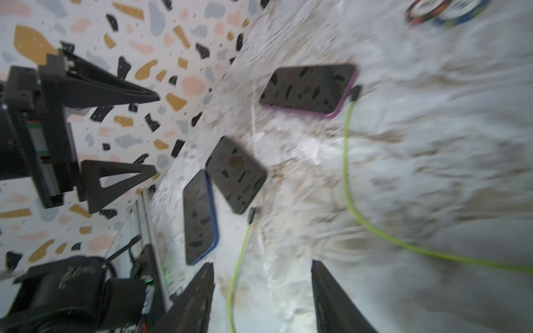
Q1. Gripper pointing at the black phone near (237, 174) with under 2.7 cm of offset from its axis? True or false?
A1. false

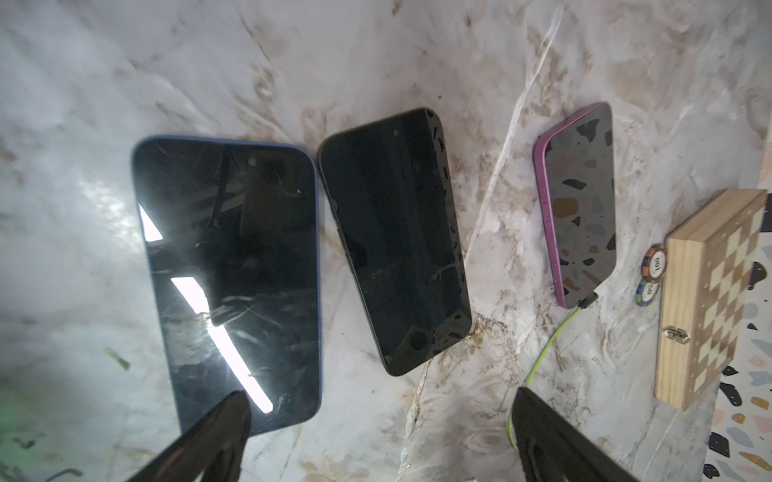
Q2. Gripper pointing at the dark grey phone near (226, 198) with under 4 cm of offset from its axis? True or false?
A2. false

